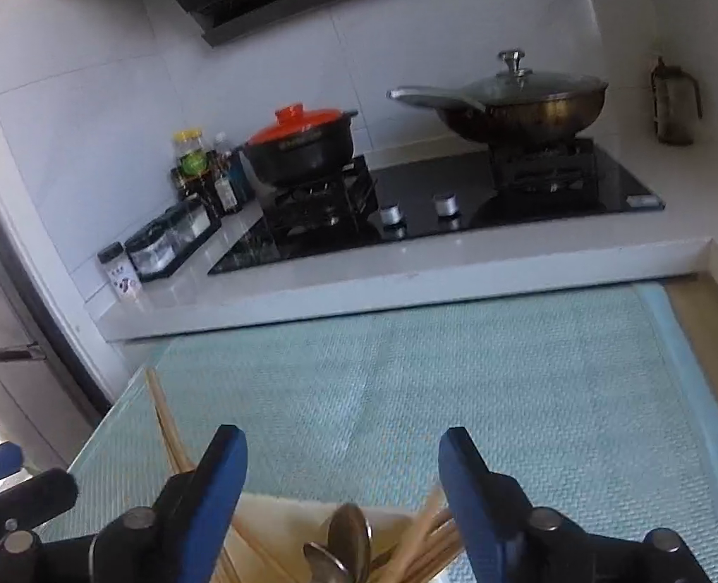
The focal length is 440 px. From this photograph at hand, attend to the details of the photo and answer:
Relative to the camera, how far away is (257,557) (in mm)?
229

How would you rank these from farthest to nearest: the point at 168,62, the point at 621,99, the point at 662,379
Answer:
1. the point at 168,62
2. the point at 621,99
3. the point at 662,379

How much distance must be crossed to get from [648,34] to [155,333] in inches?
49.03

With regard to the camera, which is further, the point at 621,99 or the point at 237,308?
the point at 621,99

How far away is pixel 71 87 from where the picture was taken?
2.294ft

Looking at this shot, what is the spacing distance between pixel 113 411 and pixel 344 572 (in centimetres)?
52.8

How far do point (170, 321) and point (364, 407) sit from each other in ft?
1.345

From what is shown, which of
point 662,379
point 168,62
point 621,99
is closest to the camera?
point 662,379

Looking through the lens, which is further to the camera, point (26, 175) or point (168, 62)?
point (168, 62)

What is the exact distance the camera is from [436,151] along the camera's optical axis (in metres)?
0.986

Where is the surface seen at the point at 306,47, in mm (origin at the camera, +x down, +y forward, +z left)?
(-595, 929, 121)

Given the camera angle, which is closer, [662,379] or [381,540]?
[381,540]

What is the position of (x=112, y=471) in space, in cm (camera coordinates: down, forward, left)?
(22.4, 44.7, 30.9)

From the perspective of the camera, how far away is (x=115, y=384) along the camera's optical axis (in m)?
0.762

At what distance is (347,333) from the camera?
0.564 m

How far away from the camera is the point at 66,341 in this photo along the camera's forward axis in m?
0.692

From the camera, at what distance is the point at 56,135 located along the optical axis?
2.188 ft

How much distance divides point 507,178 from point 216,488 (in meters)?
0.692

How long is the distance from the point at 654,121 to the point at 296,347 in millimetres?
967

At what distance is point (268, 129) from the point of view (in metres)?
0.779

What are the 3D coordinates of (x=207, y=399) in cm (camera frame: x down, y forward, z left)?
(13.9, 52.8, 19.7)

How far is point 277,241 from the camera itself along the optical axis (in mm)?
767

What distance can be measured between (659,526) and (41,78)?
1.122m
